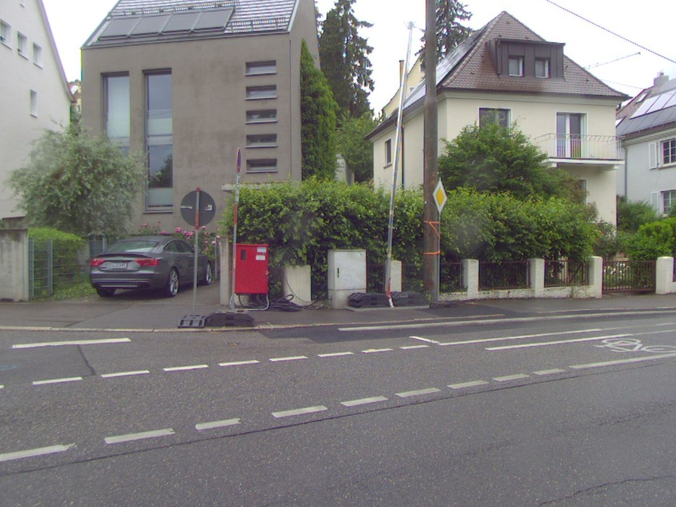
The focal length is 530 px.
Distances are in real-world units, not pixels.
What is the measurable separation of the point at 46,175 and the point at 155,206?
4.89 metres

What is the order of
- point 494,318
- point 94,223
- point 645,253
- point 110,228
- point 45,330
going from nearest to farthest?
point 45,330, point 494,318, point 110,228, point 94,223, point 645,253

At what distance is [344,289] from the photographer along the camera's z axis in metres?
11.5

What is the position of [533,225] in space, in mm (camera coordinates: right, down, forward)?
(5339, -747, 15007)

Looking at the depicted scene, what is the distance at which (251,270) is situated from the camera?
10648 millimetres

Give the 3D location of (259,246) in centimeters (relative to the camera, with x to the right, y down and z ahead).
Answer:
(-160, -13, 1061)

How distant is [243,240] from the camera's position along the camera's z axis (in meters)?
11.6

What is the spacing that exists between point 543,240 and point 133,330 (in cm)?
1153

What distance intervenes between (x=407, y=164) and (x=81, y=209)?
17468 mm

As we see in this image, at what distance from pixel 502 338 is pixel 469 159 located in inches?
461

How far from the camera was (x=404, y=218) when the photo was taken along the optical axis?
12.8 metres

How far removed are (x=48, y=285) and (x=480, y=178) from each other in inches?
537

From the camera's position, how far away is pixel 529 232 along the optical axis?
14733mm

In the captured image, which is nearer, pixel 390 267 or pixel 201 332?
pixel 201 332

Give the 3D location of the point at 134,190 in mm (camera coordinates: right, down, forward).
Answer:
(-6006, -1776, 15264)

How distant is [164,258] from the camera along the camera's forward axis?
38.3 feet

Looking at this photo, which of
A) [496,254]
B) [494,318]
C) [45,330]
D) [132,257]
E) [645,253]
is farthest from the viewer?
[645,253]

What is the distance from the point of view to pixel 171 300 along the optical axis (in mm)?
11054

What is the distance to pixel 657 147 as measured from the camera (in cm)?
3482

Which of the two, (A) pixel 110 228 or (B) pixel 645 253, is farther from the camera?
(B) pixel 645 253

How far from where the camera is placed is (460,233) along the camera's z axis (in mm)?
13848

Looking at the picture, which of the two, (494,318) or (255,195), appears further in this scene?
(255,195)

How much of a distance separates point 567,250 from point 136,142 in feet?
48.0
